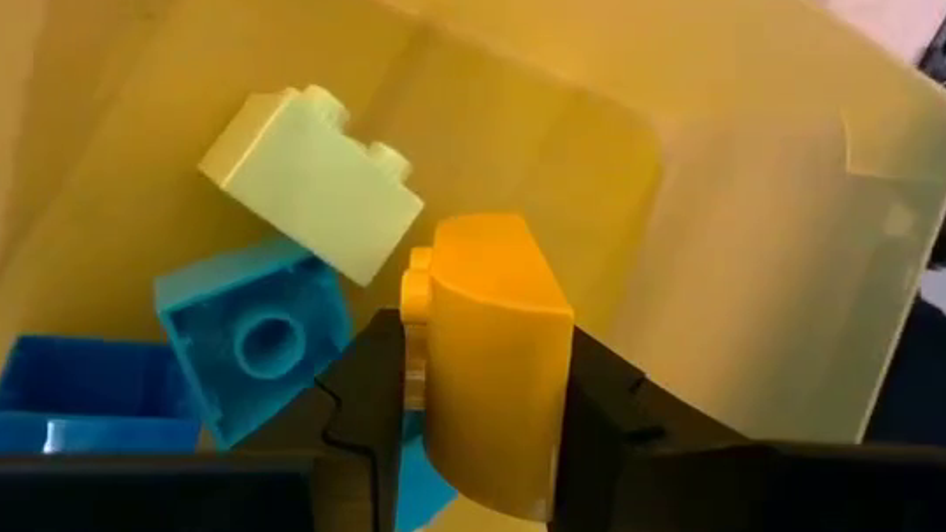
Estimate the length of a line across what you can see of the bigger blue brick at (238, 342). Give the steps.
Physical span ~ 3.0 cm
Endpoints: (181, 368), (341, 298)
Apparent span = sqrt((341 - 181)**2 + (368 - 298)**2) = 175 px
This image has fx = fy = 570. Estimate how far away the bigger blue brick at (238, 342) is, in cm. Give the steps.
Depth = focal length * physical span / apparent span = 570 * 3.0 / 175 = 9.8 cm
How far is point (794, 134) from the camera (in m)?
0.200
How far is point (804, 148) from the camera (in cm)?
20.4
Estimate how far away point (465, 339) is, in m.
0.079
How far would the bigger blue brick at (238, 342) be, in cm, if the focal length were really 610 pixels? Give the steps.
Depth = focal length * physical span / apparent span = 610 * 3.0 / 175 = 10.5 cm
